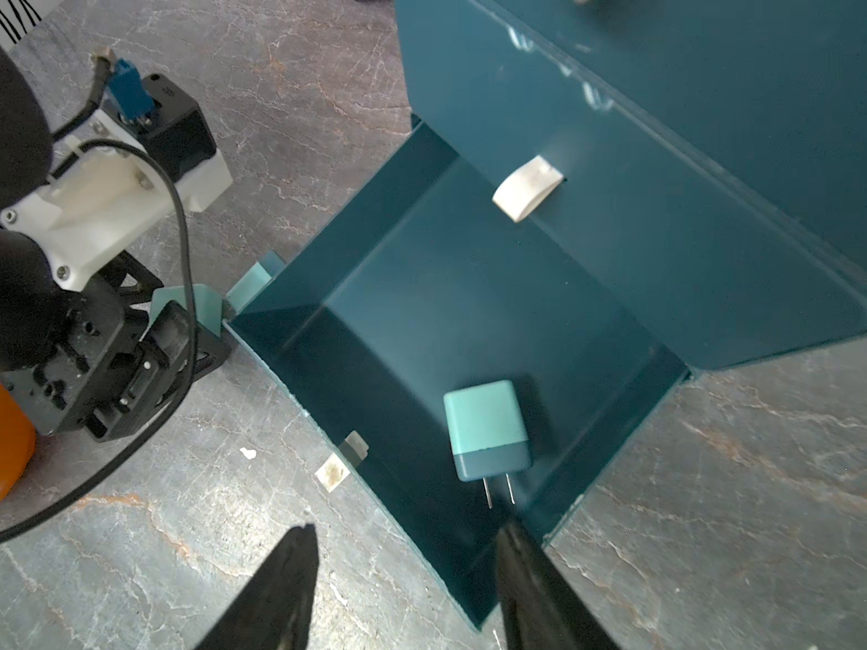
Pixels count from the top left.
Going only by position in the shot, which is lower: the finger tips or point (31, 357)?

The finger tips

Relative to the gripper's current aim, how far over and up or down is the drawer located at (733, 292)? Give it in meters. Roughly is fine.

Right 0.10 m, then up 0.05 m

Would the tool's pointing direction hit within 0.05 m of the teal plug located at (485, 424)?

No

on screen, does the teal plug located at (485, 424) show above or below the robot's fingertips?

Above

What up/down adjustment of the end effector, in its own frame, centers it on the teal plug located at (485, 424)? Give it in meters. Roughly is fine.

Down 0.05 m

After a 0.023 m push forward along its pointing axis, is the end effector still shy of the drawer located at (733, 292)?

Yes

